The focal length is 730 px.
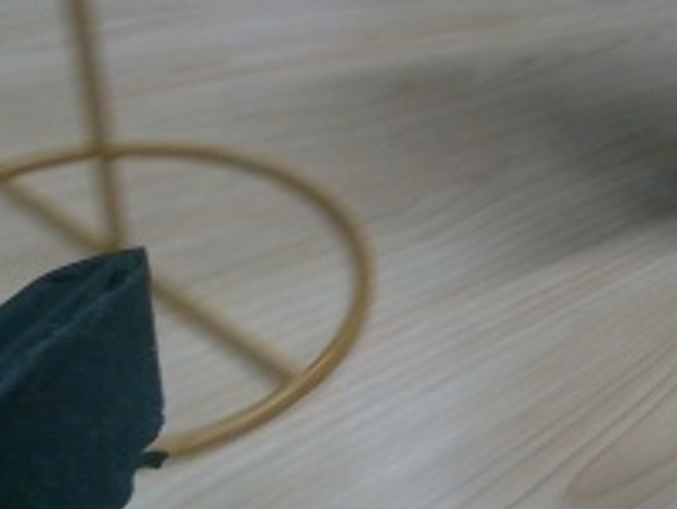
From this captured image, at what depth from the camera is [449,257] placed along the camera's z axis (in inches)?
10.15

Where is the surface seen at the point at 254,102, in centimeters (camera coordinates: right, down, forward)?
(-3.8, -7.1, 34.7)

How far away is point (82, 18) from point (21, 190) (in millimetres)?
99

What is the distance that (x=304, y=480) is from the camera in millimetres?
181

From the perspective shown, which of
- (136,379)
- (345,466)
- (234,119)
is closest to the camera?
(136,379)

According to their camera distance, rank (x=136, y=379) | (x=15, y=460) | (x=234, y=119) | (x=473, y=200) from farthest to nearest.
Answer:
(x=234, y=119)
(x=473, y=200)
(x=136, y=379)
(x=15, y=460)

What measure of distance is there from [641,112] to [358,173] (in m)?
0.169

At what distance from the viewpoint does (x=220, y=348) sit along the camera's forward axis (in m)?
0.216

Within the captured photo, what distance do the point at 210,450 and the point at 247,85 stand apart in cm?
21.8

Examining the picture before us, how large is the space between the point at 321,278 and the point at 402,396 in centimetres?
5.7

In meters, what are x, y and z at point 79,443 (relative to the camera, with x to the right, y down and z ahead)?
(-0.026, 0.019, 0.078)

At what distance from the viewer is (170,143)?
0.313m

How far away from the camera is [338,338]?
22.0 cm

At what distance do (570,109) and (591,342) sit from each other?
18.0 centimetres

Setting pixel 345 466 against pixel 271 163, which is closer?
pixel 345 466

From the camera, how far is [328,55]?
39.8cm

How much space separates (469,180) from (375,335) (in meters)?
0.105

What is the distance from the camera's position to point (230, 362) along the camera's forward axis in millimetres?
211

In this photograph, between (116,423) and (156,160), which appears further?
(156,160)

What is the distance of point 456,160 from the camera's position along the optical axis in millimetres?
315

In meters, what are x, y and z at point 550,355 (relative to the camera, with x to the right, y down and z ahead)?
(0.066, 0.031, 0.219)

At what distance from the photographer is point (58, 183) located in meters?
0.282

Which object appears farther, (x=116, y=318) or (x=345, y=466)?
(x=345, y=466)
